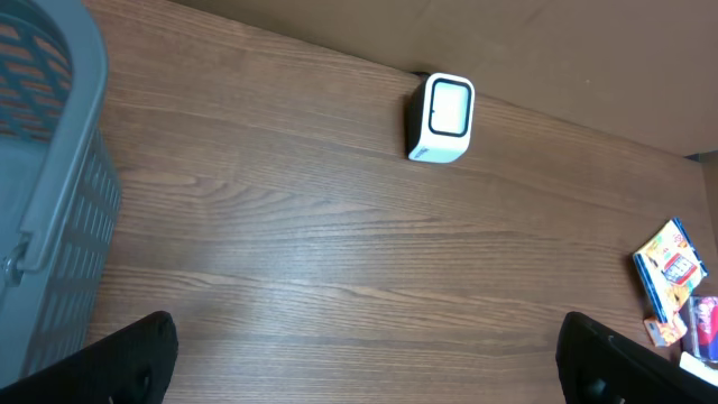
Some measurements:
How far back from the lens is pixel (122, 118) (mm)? 467
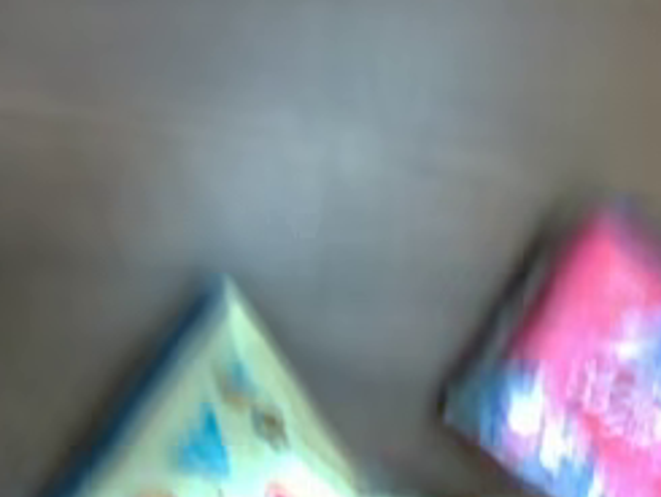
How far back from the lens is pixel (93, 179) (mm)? 405
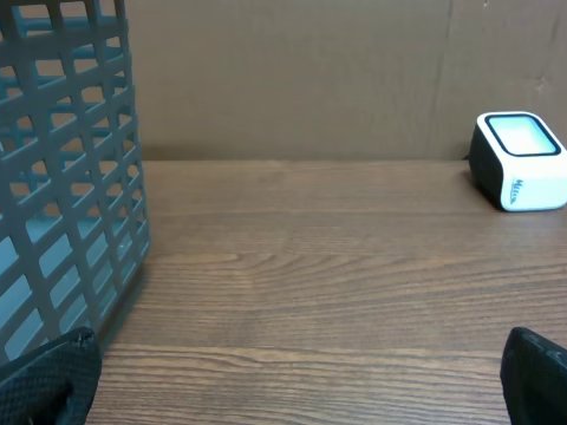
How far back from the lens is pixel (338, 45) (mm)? 541
